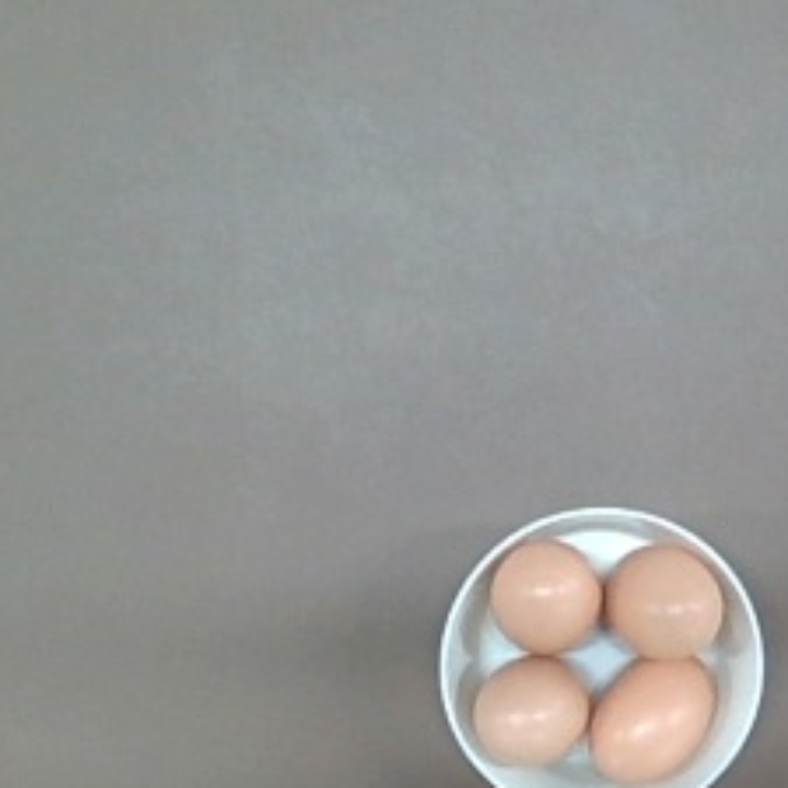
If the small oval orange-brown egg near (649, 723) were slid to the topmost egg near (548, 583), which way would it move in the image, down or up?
up
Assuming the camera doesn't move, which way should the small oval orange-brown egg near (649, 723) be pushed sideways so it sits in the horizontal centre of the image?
left
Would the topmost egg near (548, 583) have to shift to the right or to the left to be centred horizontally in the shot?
left
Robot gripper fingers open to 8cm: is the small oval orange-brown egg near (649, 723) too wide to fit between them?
nope
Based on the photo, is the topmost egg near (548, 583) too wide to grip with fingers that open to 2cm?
yep
